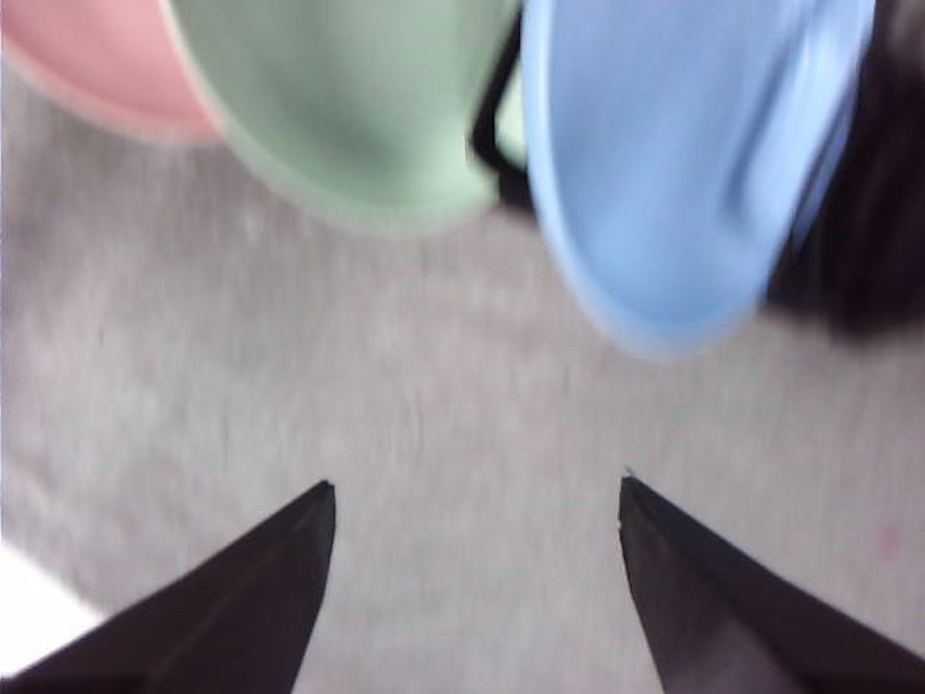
Tell me whether the jaws would still fall short of the green plate near (349, 100) once pushed 100 mm along their axis.
=> yep
How do I reposition the tool tip sideways and up or down so it's aimed at the pink plate near (101, 54)? Use millimetres.
=> 183 mm left; 89 mm up
Distance from the jaw tips to the pink plate near (101, 54) along the approach axis? Use millimetres.
=> 247 mm
I'm the arm. In my wrist camera, how far is the green plate near (349, 100) above or below where I'm pointing? Use millimetres.
=> 68 mm up
Is the gripper more to the left than the green plate near (349, 100) is?
=> nope
